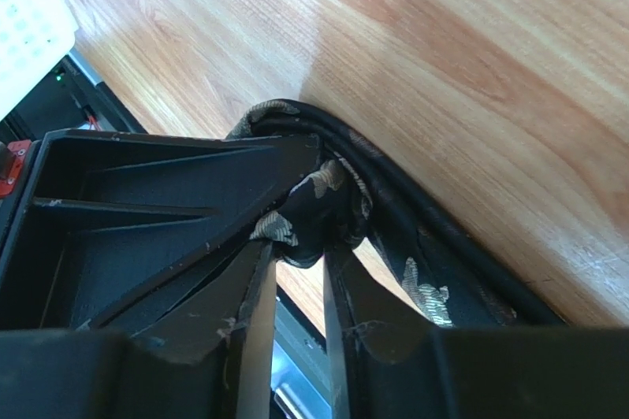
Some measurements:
The patterned fabric at pixel (357, 199) sits 21 mm from the gripper's fingertips.
